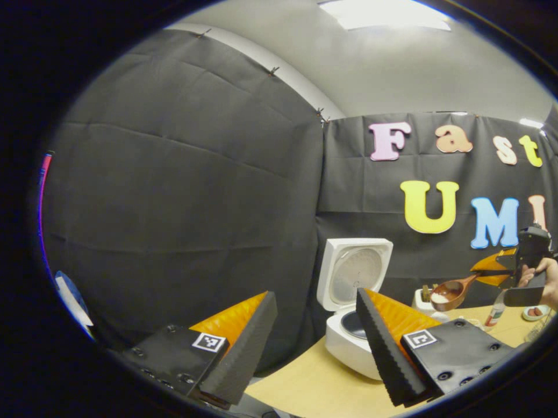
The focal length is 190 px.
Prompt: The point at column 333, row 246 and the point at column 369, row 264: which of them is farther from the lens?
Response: the point at column 369, row 264

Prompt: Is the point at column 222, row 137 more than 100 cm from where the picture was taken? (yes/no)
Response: no

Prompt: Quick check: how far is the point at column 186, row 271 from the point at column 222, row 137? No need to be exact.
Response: 59 cm

